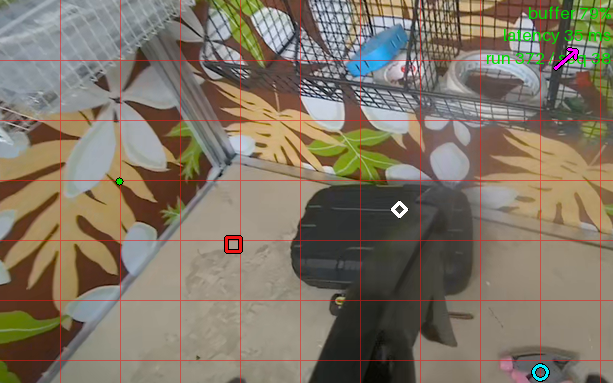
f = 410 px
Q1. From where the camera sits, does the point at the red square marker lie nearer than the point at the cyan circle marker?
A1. No.

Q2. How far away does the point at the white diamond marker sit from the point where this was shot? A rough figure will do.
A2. About 0.57 m.

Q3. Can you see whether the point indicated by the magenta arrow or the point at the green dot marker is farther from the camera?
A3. The point at the green dot marker.

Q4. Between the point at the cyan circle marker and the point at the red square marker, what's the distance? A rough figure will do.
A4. About 0.49 m.

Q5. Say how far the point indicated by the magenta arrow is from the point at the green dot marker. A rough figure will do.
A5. About 0.70 m.

